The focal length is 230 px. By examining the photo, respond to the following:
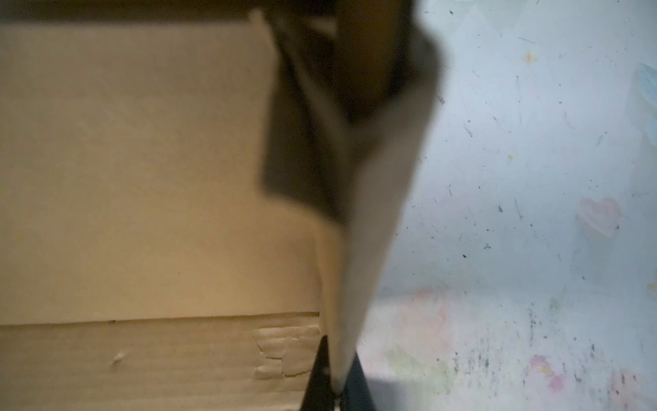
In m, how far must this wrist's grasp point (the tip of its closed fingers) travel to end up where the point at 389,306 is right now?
0.088

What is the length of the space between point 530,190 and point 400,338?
16.0 cm

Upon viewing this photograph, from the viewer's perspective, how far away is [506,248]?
0.610ft

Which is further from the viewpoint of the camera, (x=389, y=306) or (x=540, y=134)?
(x=540, y=134)

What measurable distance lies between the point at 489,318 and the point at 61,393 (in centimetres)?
28.9

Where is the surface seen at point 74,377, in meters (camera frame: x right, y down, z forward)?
(-0.161, 0.094, 0.143)

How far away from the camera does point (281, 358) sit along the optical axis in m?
0.153

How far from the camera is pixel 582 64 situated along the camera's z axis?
0.746 ft

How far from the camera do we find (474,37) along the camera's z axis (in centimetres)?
22.5

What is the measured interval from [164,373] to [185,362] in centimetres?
1.3

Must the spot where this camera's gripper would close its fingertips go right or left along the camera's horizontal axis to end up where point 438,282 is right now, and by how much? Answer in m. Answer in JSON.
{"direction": "right", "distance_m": 0.080}

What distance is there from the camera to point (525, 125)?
0.209 m

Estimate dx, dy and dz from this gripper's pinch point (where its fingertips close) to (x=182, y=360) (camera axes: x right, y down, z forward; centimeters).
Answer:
(-9.6, 3.6, 5.4)

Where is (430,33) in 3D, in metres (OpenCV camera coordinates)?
(0.093, -0.164, 0.223)

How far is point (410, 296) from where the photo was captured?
17.4 cm

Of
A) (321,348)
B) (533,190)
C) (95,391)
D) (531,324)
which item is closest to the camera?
(321,348)

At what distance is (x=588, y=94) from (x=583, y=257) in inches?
5.84

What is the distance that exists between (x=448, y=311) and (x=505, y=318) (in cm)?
4.5

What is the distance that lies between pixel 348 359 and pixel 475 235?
0.510ft

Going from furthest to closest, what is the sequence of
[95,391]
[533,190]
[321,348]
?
[533,190], [95,391], [321,348]

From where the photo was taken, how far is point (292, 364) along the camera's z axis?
15.3 centimetres

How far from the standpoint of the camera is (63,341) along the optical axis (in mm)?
145

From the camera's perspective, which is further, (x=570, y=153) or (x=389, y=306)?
(x=570, y=153)

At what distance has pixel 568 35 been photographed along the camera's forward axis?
0.765 ft

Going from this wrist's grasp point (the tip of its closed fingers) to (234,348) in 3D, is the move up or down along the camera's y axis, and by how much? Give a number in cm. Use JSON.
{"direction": "down", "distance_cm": 3.1}

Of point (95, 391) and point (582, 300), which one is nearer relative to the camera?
point (95, 391)

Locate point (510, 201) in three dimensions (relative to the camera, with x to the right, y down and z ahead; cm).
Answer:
(14.7, -1.1, 19.4)
